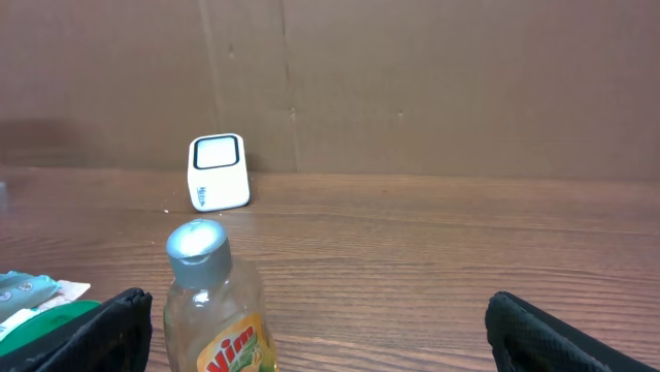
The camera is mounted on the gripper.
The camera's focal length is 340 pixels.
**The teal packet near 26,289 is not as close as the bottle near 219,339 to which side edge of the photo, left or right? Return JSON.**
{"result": "right"}

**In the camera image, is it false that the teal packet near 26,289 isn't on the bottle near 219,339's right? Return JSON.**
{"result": "no"}

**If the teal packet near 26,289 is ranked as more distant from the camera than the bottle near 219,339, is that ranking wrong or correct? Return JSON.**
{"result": "correct"}

